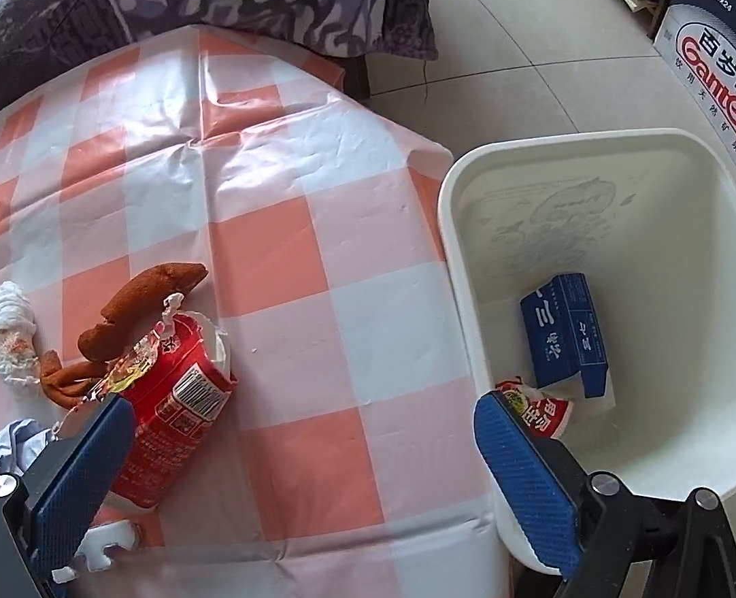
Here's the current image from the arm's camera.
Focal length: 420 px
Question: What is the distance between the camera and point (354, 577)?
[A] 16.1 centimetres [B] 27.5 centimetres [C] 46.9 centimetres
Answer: [A]

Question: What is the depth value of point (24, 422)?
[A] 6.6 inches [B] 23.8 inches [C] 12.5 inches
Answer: [A]

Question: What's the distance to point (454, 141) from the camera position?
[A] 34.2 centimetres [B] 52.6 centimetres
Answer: [B]

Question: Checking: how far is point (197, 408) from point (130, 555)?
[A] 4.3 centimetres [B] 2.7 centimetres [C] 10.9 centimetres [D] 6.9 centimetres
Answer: [C]

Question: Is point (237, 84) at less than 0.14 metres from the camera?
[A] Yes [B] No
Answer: [B]

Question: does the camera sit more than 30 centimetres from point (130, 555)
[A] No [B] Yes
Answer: [A]

